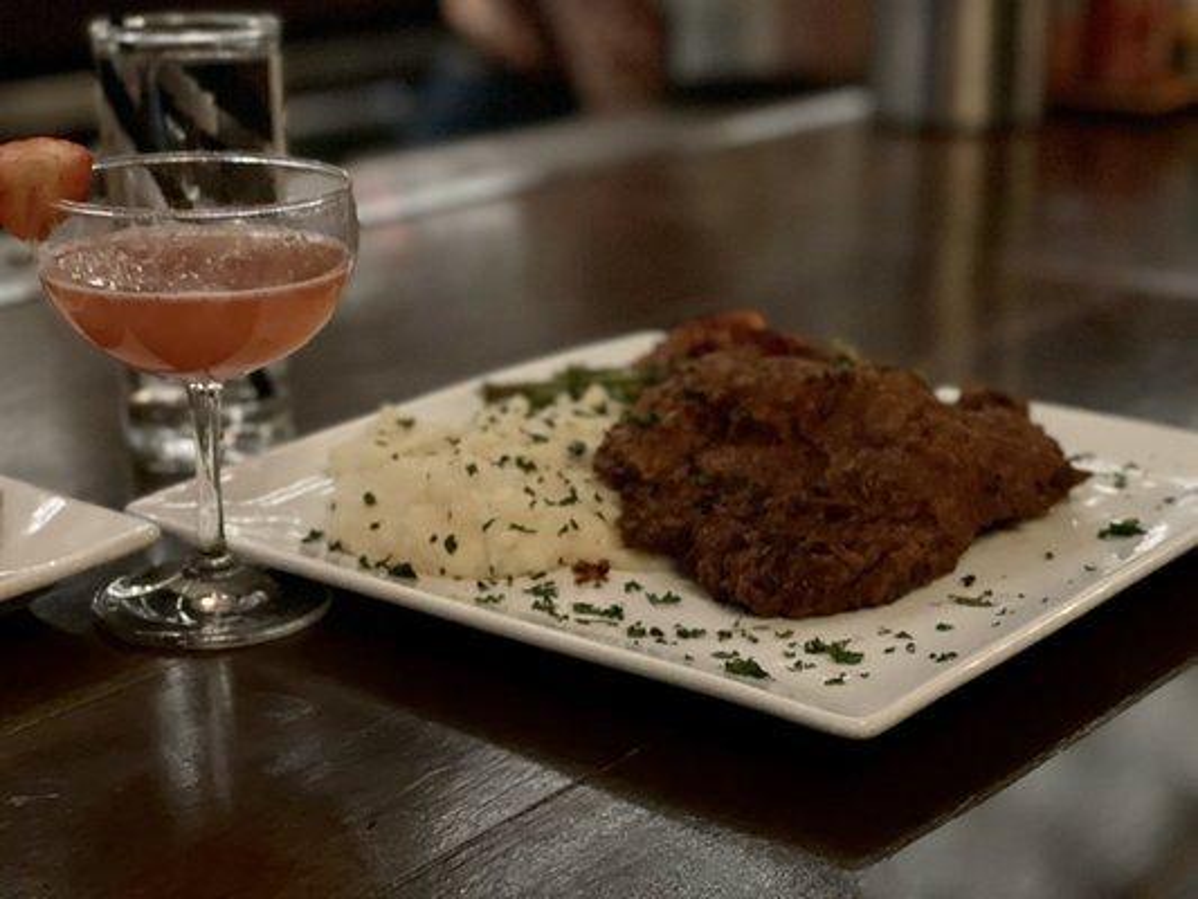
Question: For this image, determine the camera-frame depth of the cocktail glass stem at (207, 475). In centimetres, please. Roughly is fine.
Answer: Relative to the camera, the cocktail glass stem at (207, 475) sits at a depth of 95 cm.

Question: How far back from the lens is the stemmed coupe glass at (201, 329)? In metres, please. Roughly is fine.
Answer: The stemmed coupe glass at (201, 329) is at a depth of 0.91 m.

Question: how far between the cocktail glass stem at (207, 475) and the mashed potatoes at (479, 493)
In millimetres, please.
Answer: Measured in 3D, the distance from the cocktail glass stem at (207, 475) to the mashed potatoes at (479, 493) is 82 mm.

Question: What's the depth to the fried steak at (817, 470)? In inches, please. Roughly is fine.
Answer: From the lens, the fried steak at (817, 470) is about 37 in away.

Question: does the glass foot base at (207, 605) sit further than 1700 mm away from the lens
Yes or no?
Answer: No

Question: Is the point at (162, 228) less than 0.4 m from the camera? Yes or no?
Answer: No

